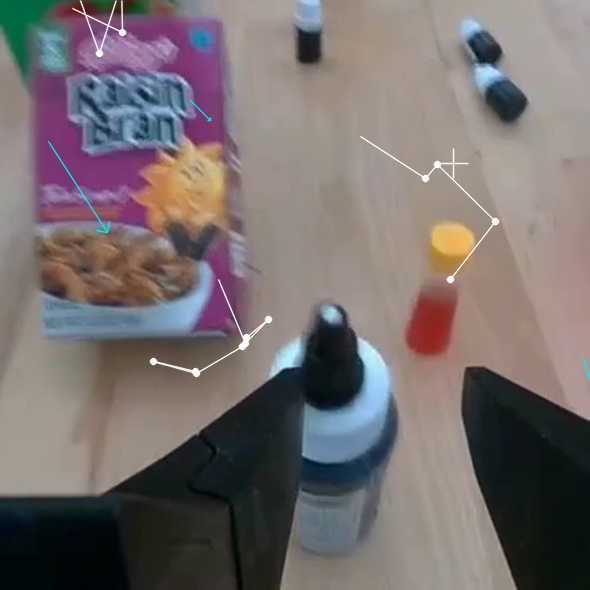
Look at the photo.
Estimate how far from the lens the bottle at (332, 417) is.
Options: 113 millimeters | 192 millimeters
113 millimeters
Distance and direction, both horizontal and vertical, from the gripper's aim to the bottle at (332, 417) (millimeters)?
left 10 millimeters / down 8 millimeters
